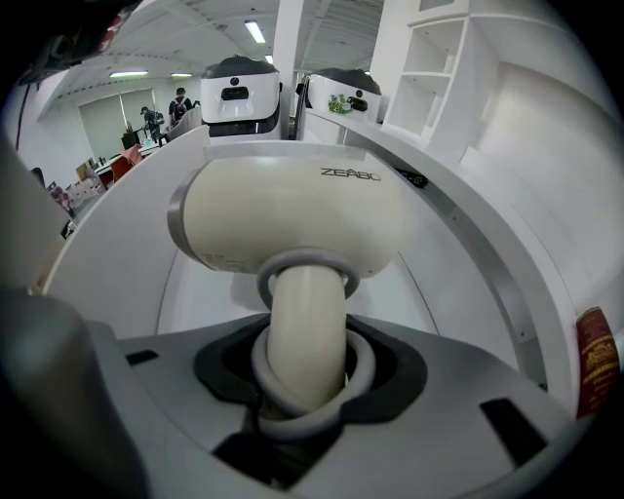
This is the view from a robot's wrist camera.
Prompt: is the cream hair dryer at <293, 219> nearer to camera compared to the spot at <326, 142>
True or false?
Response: True.

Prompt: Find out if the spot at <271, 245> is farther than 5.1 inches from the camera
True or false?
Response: False.

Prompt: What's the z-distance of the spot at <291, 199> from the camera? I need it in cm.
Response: It's about 7.2 centimetres away.

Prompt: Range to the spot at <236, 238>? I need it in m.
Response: Estimated at 0.078 metres.

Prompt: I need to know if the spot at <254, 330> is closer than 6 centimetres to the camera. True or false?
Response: False.

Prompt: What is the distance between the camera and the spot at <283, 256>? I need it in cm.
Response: Roughly 7.7 centimetres.

